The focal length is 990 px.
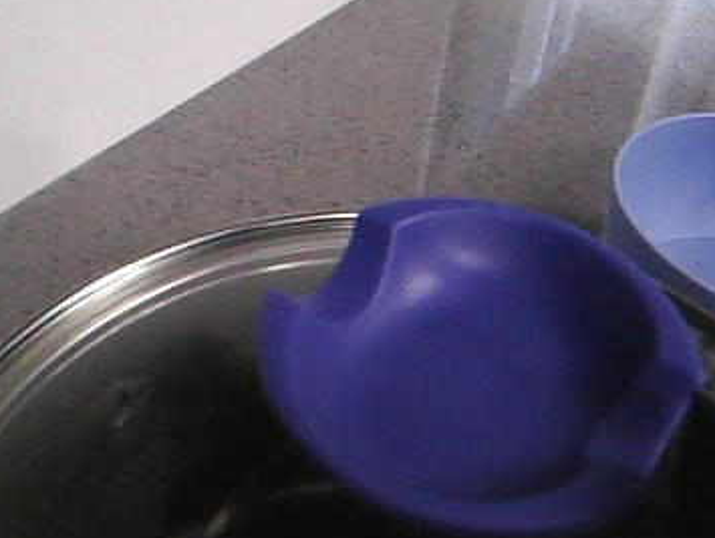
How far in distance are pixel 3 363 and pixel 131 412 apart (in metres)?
0.10

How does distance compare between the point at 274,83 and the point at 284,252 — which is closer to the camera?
the point at 284,252

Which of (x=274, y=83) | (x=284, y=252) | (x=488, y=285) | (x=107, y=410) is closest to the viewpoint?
(x=107, y=410)

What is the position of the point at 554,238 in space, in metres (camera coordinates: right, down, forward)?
(0.031, -0.005, 0.154)

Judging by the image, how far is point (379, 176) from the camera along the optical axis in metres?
0.49

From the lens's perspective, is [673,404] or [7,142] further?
[7,142]

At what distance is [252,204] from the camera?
46.4cm

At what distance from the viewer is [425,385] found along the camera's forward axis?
0.459 ft

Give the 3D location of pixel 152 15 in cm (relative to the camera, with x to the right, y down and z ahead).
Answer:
(-9.7, -12.0, 46.9)

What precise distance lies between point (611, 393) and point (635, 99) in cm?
47.8

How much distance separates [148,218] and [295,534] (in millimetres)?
290

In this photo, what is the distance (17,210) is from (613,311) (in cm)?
35.1

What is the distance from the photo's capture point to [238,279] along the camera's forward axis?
0.709 feet

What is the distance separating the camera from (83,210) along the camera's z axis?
1.464ft

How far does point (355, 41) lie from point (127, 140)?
171mm

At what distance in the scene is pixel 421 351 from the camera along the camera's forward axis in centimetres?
14.5

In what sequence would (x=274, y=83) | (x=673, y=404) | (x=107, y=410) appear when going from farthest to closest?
(x=274, y=83) → (x=673, y=404) → (x=107, y=410)

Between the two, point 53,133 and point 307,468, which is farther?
point 53,133

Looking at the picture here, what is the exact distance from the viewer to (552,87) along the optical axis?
1.907 ft

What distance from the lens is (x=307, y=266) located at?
0.22m

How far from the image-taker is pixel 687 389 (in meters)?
0.13

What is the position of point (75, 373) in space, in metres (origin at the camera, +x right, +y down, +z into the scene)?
(-0.053, 0.019, 0.197)

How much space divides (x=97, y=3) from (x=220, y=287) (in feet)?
0.85
